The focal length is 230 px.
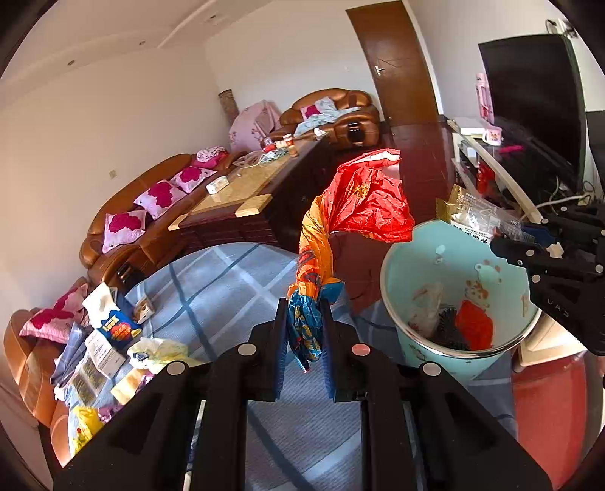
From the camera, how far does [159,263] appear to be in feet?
5.533

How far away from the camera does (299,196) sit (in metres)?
1.343

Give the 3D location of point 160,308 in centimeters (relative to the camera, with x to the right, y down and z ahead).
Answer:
(-26.1, 11.0, 35.9)

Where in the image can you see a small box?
(104, 351)

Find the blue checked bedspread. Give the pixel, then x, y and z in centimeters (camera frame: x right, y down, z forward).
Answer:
(227,287), at (-11.1, 5.8, 32.8)

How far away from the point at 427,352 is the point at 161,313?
0.402 m

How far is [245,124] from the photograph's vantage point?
313.3cm

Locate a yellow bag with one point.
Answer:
(85, 423)

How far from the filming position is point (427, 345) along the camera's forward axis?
0.178 metres

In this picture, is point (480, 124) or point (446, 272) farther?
point (480, 124)

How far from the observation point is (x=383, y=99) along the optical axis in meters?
2.895

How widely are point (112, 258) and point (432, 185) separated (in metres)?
2.525

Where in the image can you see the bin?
(412, 245)

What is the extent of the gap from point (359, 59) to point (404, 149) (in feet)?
5.808

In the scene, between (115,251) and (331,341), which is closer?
(331,341)

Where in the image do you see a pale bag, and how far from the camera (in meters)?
[159, 349], 0.213 meters

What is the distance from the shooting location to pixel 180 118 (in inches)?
108.35

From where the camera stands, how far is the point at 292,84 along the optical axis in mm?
3040

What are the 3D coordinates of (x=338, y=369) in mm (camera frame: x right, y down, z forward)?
(12, 39, 68)

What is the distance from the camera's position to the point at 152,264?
1.631 meters

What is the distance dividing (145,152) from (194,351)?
312.2 cm

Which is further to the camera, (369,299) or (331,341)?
(369,299)
